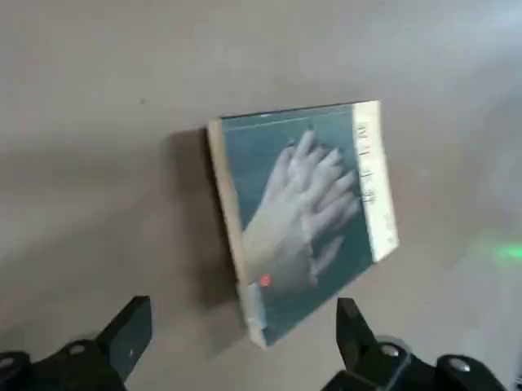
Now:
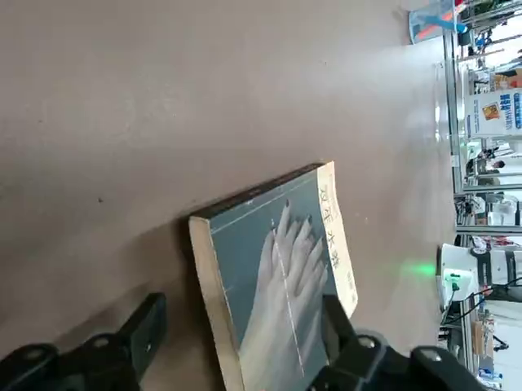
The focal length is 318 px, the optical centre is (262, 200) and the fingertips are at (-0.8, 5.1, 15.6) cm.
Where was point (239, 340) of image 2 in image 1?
[244, 224]
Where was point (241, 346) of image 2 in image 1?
[246, 229]
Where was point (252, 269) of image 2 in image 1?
[263, 172]
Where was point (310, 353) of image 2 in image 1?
[326, 269]
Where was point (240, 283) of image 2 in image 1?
[249, 178]
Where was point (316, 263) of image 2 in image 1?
[345, 192]
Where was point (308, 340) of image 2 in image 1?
[325, 257]
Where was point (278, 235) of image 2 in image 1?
[297, 152]
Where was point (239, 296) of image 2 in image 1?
[247, 188]
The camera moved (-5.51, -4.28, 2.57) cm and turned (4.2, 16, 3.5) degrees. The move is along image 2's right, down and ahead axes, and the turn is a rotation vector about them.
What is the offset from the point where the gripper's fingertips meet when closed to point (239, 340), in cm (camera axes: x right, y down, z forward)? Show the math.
Same point in image 1: (244, 224)
Lens distortion: small
Without the rotation = (244, 224) rotated by (-4.2, -16, -3.5) degrees = (153, 254)
Disparity in x = 153 - 239 = -86 px
Pixels from centre = 153 - 262 = -109 px
Depth = (focal length * move right - pixels from centre * move ahead) / disparity = (318 * (-5.51) - (-109) * 2.57) / (-86) = (-1752.18 - (-280.13)) / (-86) = -1472.05 / (-86) = 17.1 cm
Right of the camera ~ -1.3 cm
Down from the camera ~ 7.7 cm
Offset = (right, down, depth) - fingertips = (-1.3, 7.7, 17.1) - (-0.8, 5.1, 15.6) = (-0.5, 2.6, 1.5) cm
Between the fingers? no
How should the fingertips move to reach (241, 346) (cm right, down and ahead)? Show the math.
Same point in image 1: (246, 229)
Lens distortion: small
Without the rotation = (246, 229) rotated by (-4.2, -16, -3.5) degrees = (155, 259)
Disparity in y = 259 - 346 = -87 px
Pixels from centre = 259 - 200 = 59 px
Depth = (focal length * move down - pixels from centre * move ahead) / disparity = (318 * (-4.28) - 59 * 2.57) / (-87) = (-1361.04 - 151.63) / (-87) = -1512.67 / (-87) = 17.4 cm
Right of the camera = (x - centre x) * depth / focal length = (241 - 262) * 17.4 / 318 = -1.1 cm
Down from the camera = (y - centre y) * depth / focal length = (346 - 200) * 17.4 / 318 = 8.0 cm
Offset = (right, down, depth) - fingertips = (-1.1, 8.0, 17.4) - (-0.8, 5.1, 15.6) = (-0.3, 2.9, 1.8) cm
Between the fingers? no
